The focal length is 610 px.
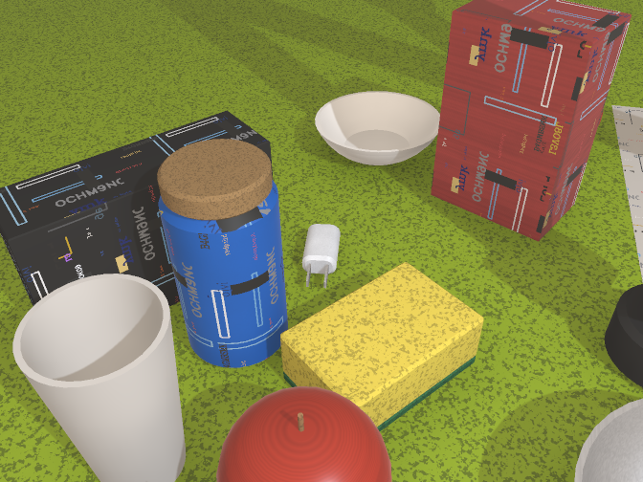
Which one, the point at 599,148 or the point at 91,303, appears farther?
the point at 599,148

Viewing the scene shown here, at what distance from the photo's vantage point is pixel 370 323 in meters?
0.357

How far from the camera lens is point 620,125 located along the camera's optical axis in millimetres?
611

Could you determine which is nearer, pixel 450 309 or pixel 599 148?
pixel 450 309

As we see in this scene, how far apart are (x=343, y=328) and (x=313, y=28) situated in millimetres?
591

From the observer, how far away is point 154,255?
39.4 centimetres

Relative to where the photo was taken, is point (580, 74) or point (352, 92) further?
point (352, 92)

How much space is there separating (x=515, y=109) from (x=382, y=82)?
0.948ft

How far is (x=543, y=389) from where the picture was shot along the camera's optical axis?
1.210ft

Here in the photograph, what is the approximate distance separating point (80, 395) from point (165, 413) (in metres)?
0.051

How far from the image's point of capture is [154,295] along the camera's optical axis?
0.282 meters

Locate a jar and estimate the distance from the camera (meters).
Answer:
[225,249], 0.316 meters

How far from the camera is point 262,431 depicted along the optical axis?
0.265 metres

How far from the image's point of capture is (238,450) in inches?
10.44

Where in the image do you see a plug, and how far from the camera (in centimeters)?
(321, 251), 44.3 centimeters

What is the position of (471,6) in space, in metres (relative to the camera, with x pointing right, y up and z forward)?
(0.105, 0.165, 0.431)

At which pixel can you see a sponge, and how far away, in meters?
(384, 343), 0.345 meters

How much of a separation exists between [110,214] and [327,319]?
143 millimetres

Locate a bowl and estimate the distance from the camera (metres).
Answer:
(378,126), 0.608 metres

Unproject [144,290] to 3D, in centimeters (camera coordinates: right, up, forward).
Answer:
(-8.4, -2.3, 28.7)

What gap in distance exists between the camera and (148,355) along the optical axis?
0.252 metres
